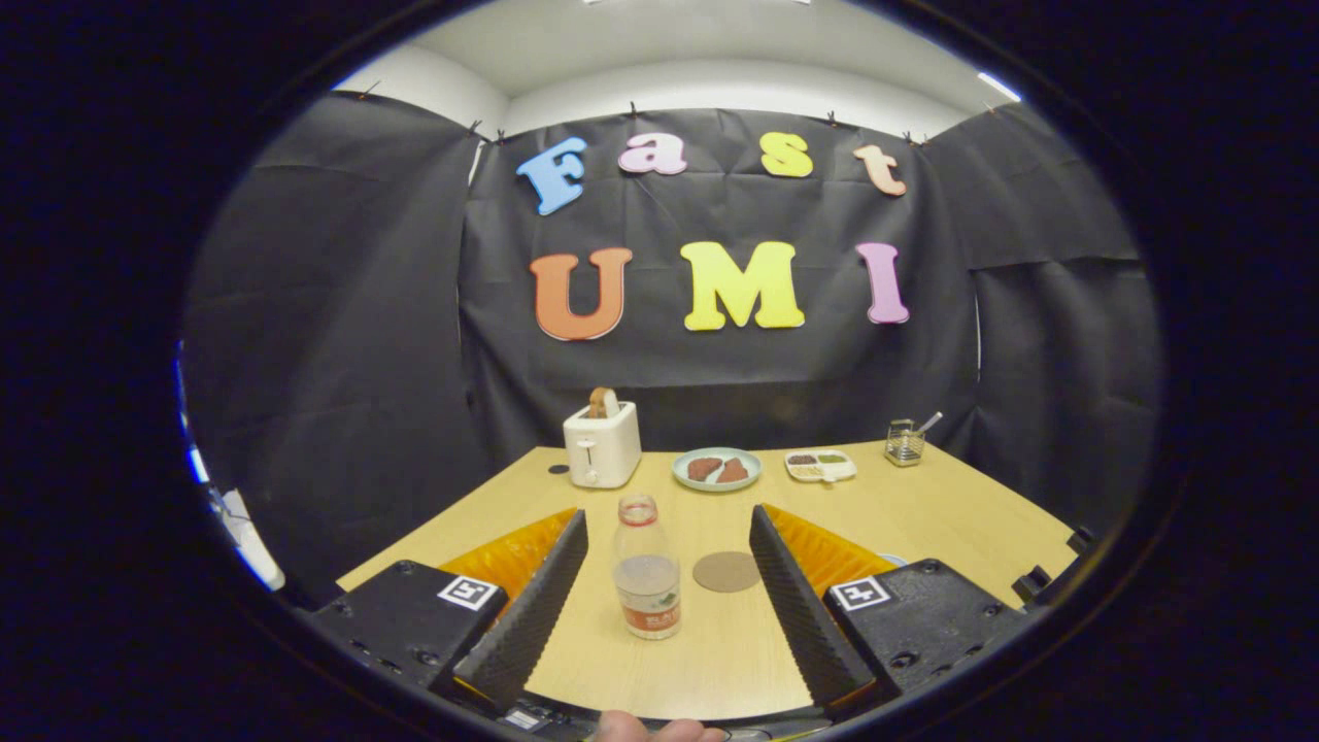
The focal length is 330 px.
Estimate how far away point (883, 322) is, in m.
0.843
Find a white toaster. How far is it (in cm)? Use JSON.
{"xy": [602, 439], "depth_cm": 63.0}
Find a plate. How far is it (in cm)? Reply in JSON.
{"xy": [716, 451], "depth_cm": 80.2}
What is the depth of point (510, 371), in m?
0.928
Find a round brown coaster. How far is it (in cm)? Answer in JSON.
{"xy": [725, 573], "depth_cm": 36.6}
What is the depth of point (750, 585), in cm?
33.5
